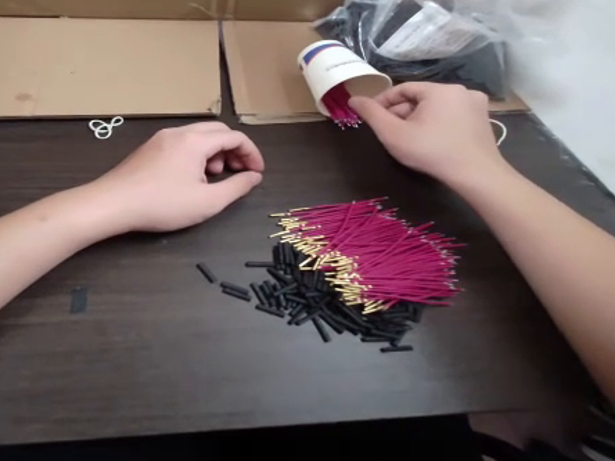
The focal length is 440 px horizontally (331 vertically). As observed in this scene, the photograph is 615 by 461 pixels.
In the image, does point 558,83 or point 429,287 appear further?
point 558,83

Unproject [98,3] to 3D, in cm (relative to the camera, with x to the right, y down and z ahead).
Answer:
(-22.7, -32.3, 39.6)

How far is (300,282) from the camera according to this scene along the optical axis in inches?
13.26

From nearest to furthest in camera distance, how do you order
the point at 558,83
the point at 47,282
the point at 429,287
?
the point at 47,282
the point at 429,287
the point at 558,83

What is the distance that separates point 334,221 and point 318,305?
0.283ft

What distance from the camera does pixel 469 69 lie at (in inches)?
17.60

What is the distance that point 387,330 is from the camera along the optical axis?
336 millimetres

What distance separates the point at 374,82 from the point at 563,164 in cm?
21.8

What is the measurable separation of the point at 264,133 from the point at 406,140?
0.133 m

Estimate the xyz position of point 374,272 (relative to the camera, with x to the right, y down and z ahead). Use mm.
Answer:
(46, 36, 350)

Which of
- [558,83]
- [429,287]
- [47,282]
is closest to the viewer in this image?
[47,282]

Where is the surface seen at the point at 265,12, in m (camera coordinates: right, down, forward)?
(-0.045, -0.341, 0.467)

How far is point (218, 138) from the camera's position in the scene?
320 millimetres

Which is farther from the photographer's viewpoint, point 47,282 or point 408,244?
point 408,244

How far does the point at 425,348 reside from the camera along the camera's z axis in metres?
0.343

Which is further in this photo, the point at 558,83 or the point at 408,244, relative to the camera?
the point at 558,83

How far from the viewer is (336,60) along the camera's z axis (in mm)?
393

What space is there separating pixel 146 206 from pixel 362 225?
0.568 feet

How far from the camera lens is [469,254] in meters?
0.393

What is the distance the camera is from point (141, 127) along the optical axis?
0.379m

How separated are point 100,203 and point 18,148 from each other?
0.155m

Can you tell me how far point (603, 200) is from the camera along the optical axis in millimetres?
475

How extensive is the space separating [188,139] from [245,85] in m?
0.178
